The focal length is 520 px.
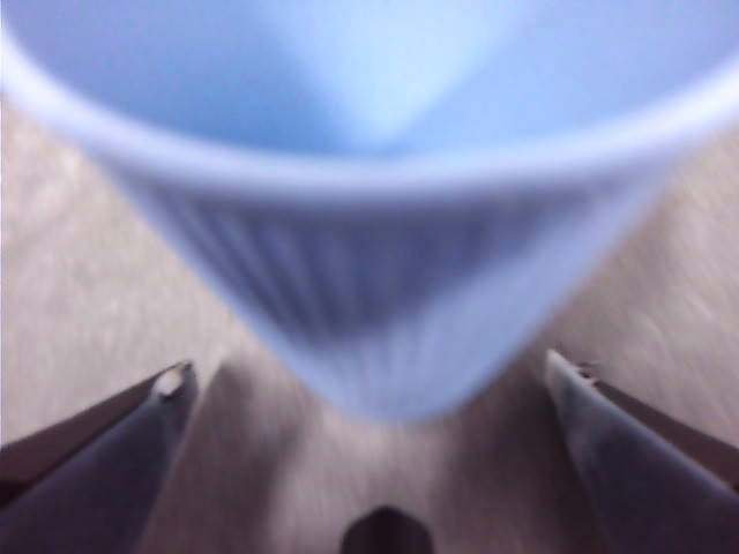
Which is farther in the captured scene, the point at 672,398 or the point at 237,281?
the point at 672,398

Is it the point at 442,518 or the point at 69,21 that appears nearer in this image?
the point at 69,21

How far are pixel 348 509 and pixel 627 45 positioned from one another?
0.355ft

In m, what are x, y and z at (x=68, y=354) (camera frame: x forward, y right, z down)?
(0.139, -0.083, 0.021)

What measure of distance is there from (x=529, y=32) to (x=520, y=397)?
8.4cm

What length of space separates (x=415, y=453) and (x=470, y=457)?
0.013 meters

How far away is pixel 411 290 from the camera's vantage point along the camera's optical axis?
0.230 feet

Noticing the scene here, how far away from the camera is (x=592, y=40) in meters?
0.094

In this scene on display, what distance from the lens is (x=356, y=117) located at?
13.4cm

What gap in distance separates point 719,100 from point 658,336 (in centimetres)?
9.4

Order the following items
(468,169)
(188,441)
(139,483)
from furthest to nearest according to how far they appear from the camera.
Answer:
(188,441) > (139,483) > (468,169)

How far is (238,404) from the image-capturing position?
0.131 meters

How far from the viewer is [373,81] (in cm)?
12.7

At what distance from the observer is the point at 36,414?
0.431 ft

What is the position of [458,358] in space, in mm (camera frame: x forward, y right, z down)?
(92, 14, 15)

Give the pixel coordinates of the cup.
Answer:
[370, 255]

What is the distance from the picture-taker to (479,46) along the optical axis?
0.385 ft

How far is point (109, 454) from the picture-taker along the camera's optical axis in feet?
0.305
